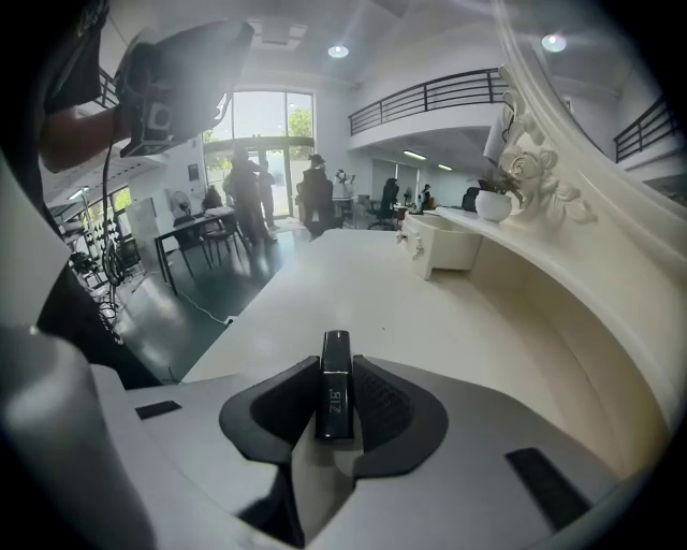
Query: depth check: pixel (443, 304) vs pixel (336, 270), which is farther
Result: pixel (336, 270)
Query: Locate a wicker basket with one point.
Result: No wicker basket in this image
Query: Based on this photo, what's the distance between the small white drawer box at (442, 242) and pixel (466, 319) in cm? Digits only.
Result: 10.6
